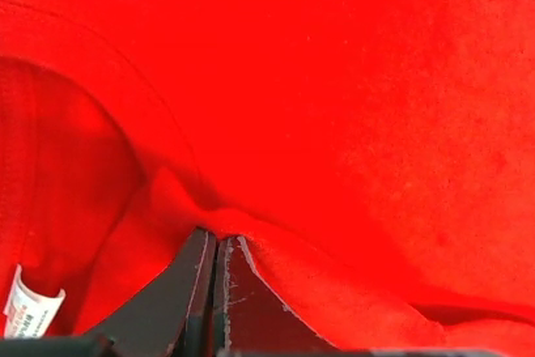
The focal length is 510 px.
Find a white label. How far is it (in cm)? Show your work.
Position in the image: (30, 311)
Edges: (8, 300), (50, 321)
Span in the image = √((50 − 8)² + (321 − 300)²) = 47 px
Physical span ≈ 1.7 cm
Depth = focal length × physical span / span in the image = 510 × 1.7 / 47 = 18.4 cm
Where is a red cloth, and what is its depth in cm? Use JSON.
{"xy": [364, 55], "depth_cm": 23.6}
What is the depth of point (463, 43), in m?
0.261
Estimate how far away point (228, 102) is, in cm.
21.2
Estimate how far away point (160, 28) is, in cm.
18.9
